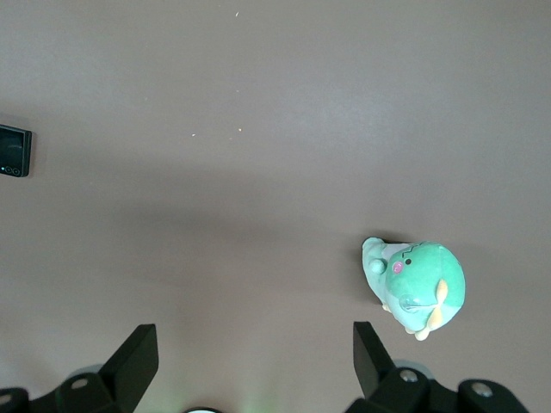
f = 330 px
the point at 334,196 depth: 57.9 centimetres
range to the small black phone at 15,151: 56.8 centimetres
distance from camera to the green plush dinosaur at 417,286: 43.1 centimetres
distance camera to the point at 21,343: 66.3 centimetres
the point at 218,181 z distance from camera: 58.1 centimetres
the point at 380,113 z distance from camera: 54.7 centimetres
the point at 301,195 distance to camera: 58.1 centimetres
the point at 269,349 distance from lens: 64.5 centimetres
